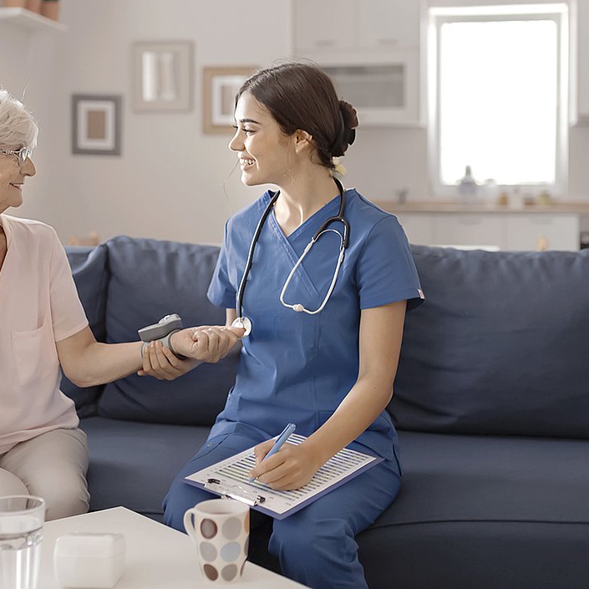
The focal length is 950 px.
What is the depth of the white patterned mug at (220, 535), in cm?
118.0
